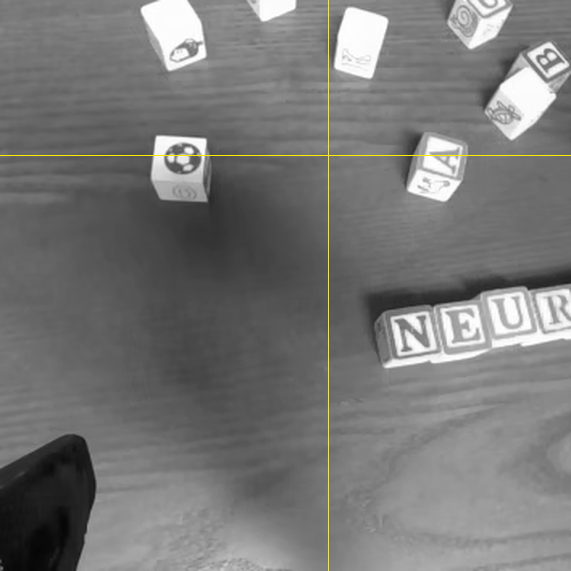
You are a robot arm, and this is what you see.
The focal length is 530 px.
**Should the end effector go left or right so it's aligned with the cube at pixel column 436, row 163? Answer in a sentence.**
Pretty sure it's right.

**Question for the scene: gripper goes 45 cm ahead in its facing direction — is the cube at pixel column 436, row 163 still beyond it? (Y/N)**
N

